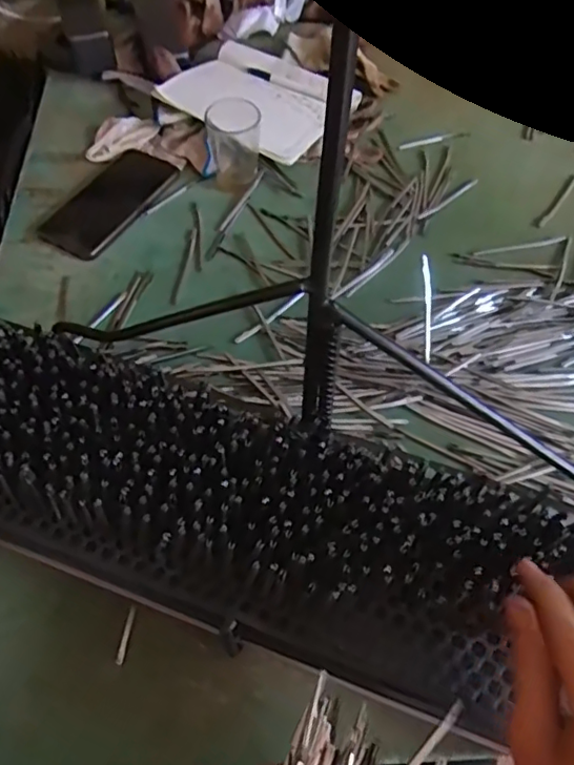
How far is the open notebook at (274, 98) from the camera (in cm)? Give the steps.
Opposite edges: (190, 68), (321, 138)
Actual size parallel to the image plane ≈ 18.1 cm
Size in the image = sqrt((321 - 190)^2 + (138 - 68)^2) = 149 px
Focal length ≈ 590 px
Distance from the camera = focal length * actual size / size in the image = 590 * 18.1 / 149 = 71.7 cm
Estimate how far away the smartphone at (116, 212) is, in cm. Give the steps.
Opposite edges: (59, 248), (158, 159)
Actual size parallel to the image plane ≈ 14.7 cm
Size in the image = sqrt((158 - 59)^2 + (248 - 159)^2) = 133 px
Distance from the camera = focal length * actual size / size in the image = 590 * 14.7 / 133 = 65.2 cm
